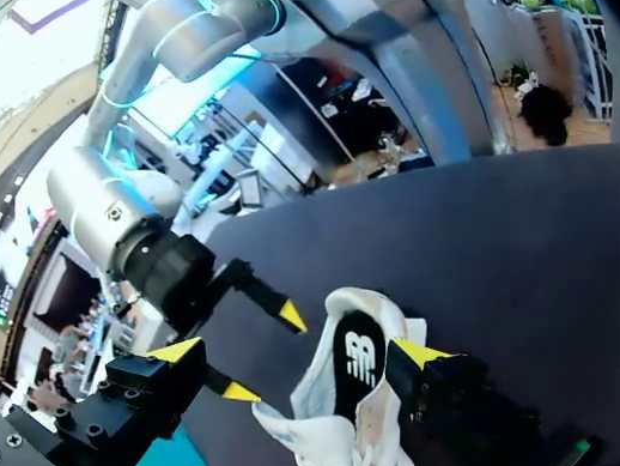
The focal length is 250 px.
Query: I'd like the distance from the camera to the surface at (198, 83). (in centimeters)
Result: That's 116.0 cm.
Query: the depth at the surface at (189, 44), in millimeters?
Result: The surface at (189, 44) sits about 273 mm away.
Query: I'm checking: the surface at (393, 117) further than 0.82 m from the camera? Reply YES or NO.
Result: YES
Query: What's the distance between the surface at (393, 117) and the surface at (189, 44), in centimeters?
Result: ~198.2 cm
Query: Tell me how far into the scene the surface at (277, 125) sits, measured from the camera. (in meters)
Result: 1.892 m or so.
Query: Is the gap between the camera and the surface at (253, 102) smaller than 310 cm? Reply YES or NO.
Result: YES
